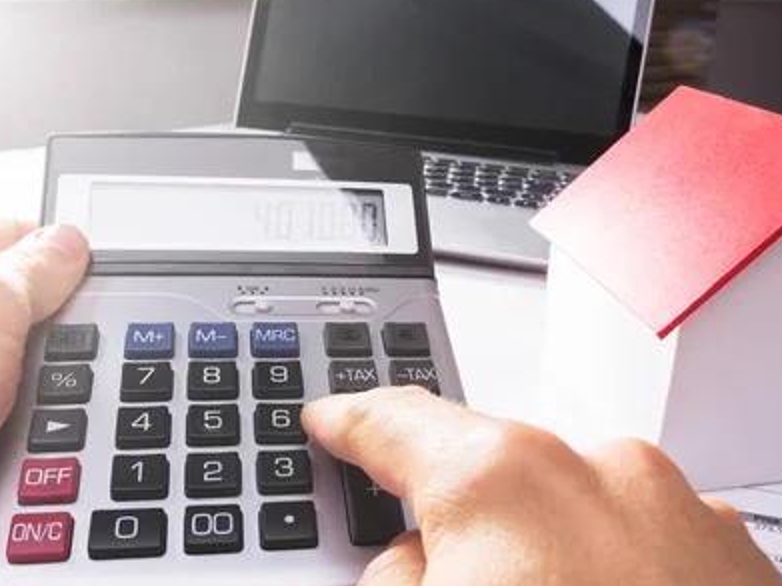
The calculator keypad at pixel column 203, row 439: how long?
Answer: ~14.1 cm
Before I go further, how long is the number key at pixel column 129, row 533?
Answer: ~2.3 cm
